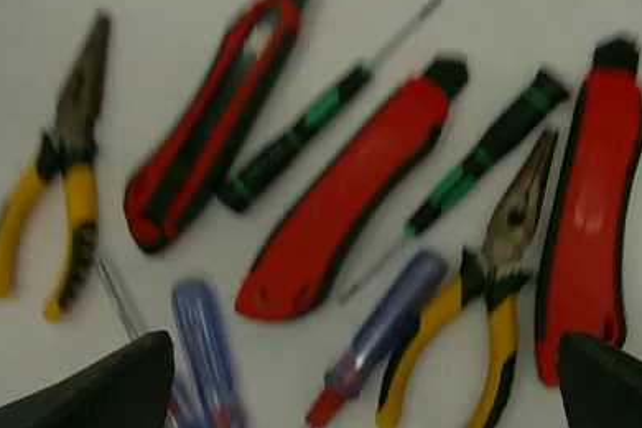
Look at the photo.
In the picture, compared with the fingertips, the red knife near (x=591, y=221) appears higher.
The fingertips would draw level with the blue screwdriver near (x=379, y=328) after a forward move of 9.4 cm.
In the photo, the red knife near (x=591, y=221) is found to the right of the gripper.
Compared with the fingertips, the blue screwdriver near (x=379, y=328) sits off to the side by 0.7 cm to the right.
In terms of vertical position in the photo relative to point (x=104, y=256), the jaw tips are further down.
